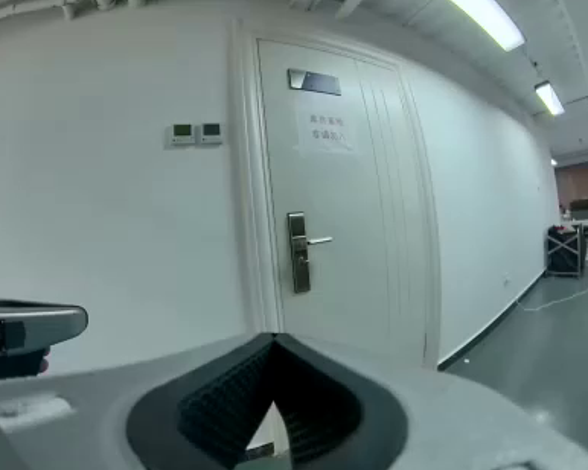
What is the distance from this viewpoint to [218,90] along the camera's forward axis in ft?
2.613

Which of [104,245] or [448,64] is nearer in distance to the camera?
[104,245]

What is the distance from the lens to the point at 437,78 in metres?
1.386

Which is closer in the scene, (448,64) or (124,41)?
(124,41)

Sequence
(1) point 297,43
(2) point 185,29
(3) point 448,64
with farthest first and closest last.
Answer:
(3) point 448,64 > (1) point 297,43 > (2) point 185,29

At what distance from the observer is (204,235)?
786 millimetres

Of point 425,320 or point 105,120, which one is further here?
point 425,320

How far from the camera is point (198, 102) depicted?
0.768 meters

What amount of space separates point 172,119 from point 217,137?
0.609ft

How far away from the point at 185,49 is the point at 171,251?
84.9 cm

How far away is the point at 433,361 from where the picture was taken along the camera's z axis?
4.161 feet

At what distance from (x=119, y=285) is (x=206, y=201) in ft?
1.413

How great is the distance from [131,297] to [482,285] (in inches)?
85.69

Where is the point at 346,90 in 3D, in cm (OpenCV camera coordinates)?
(28.1, -73.7, 104.5)

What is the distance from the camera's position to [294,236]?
0.919 m

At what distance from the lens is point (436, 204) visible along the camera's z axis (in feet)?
4.162

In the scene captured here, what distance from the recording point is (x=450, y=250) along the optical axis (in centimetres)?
132.0

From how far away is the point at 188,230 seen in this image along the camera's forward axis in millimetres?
763

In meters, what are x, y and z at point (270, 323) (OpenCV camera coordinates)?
(-0.089, 0.348, 0.875)

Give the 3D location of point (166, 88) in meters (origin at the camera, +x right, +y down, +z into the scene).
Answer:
(-0.491, -0.569, 0.718)

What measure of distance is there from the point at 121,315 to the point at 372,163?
4.120 ft

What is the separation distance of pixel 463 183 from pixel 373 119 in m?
0.869

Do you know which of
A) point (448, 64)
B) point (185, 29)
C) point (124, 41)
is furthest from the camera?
point (448, 64)
